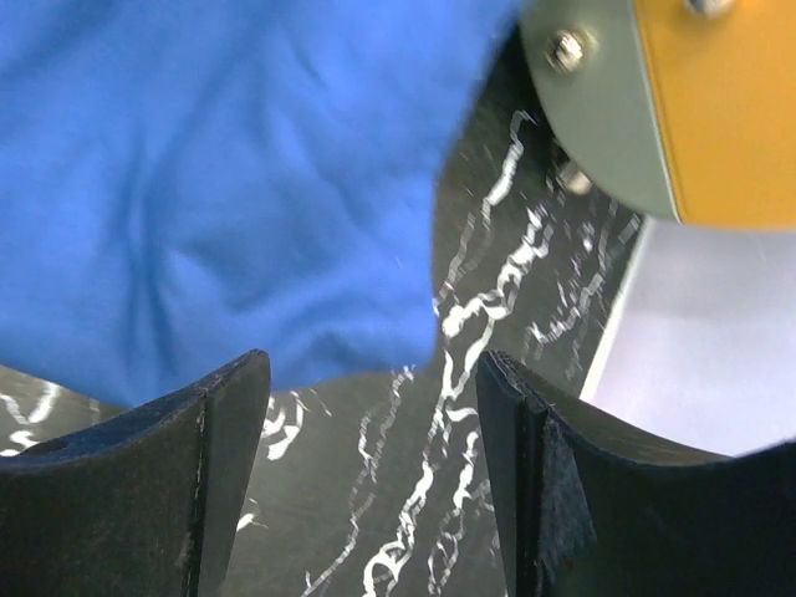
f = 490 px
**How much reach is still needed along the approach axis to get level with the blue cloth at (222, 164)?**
About 0.088 m

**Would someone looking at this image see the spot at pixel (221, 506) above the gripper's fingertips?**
No

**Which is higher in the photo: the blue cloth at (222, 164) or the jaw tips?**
The blue cloth at (222, 164)

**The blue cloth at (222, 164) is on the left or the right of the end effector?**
Left

